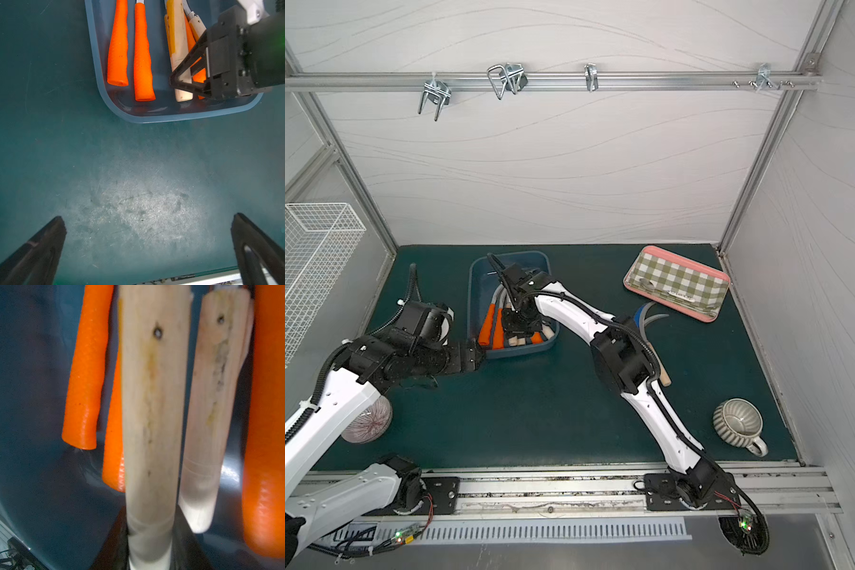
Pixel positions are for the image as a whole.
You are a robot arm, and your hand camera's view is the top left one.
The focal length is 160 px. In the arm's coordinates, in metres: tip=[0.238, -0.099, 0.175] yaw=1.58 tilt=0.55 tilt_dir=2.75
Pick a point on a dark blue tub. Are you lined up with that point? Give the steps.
Dark blue tub: pixel (139, 118)
Spot straight below the gripper: (118, 175)
Gap right in the image ≈ 0.018 m
Gap up in the image ≈ 0.077 m
Image right, in the arm's axes = (cos(yaw), sin(yaw)) = (cos(1.58), sin(1.58)) = (-0.009, 1.000)
Image up, in the arm's axes = (-sin(yaw), cos(yaw)) = (-1.000, -0.009)
Move = gap right × image right + gap up × image up = 0.018 × (-0.009, 1.000) + 0.077 × (-1.000, -0.009) = (-0.077, 0.017) m
New position = tip + move = (0.238, -0.099) + (-0.077, 0.017) = (0.161, -0.082) m
Length of the move = √((-0.077)² + 0.017²) = 0.079 m
Lined up (within 0.02 m)? 0.079 ≥ 0.02, so no
